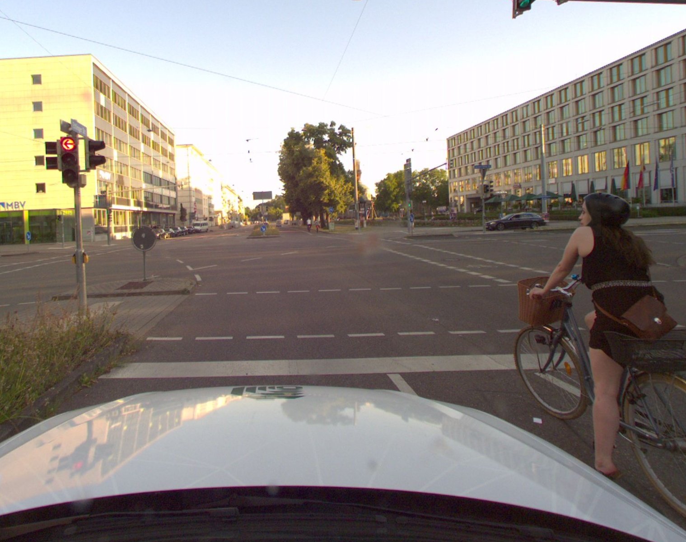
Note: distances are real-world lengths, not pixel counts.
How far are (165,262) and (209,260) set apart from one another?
5.87 ft

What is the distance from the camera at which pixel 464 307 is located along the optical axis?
8.23 meters

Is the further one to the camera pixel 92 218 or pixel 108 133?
pixel 108 133

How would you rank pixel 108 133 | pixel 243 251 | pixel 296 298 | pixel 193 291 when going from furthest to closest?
pixel 108 133 > pixel 243 251 > pixel 193 291 > pixel 296 298

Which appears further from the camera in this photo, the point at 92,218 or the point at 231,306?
the point at 92,218

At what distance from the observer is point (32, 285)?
38.9 ft

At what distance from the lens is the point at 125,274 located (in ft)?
43.9

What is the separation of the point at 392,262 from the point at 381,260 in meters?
0.76

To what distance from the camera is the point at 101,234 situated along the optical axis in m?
51.7

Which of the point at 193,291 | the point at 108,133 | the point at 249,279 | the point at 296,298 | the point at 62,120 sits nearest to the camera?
the point at 62,120

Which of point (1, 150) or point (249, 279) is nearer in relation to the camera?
point (249, 279)

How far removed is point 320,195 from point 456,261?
1907 inches

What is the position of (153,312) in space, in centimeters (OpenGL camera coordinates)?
(-332, -74, -730)

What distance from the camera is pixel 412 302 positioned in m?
8.70

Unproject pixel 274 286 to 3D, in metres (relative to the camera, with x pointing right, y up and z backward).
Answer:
(-1.71, -0.38, -10.53)

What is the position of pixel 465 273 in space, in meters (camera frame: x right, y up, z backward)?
(3.19, -0.02, -12.93)

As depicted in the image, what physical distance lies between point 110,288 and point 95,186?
46.3 meters

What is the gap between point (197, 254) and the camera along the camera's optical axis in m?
21.6

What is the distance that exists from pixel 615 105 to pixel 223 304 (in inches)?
3190

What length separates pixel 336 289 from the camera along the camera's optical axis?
10179 mm

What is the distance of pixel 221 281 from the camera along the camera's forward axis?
37.5 ft

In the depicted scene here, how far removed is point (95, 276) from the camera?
13.6m

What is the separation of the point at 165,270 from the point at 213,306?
7.20 metres
